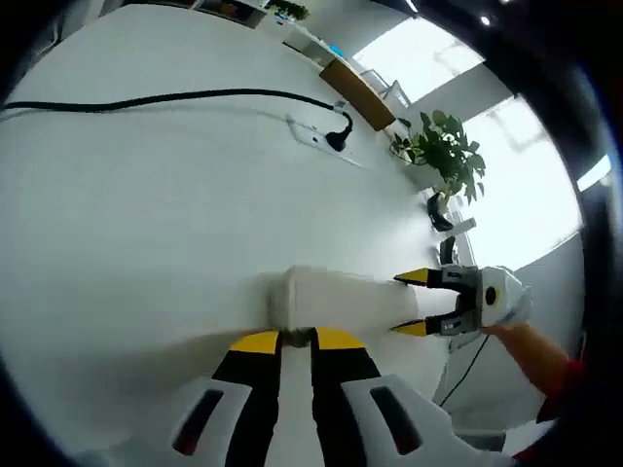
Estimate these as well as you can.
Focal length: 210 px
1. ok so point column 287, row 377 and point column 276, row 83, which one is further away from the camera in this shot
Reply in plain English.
It's point column 276, row 83.
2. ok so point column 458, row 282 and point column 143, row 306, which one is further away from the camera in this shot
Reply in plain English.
It's point column 458, row 282.
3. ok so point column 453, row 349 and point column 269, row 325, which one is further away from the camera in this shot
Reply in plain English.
It's point column 453, row 349.
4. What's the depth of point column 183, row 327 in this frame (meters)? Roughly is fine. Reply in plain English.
Estimated at 0.10 m.
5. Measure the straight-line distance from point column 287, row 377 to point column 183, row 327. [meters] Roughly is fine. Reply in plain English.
The distance is about 0.08 m.
